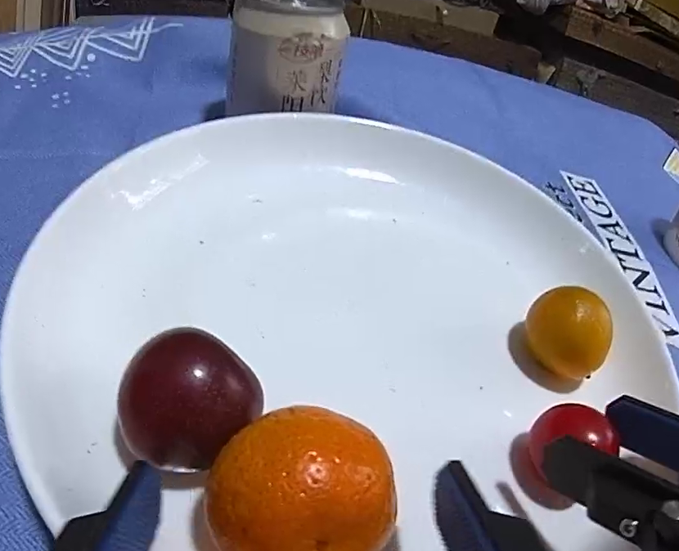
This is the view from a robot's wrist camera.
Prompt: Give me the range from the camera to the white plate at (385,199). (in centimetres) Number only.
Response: 25.4

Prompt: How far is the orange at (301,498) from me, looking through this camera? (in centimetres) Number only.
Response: 9.6

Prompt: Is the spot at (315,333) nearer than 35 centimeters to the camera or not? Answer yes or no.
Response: yes

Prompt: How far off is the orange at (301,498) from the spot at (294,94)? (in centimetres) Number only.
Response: 21.7

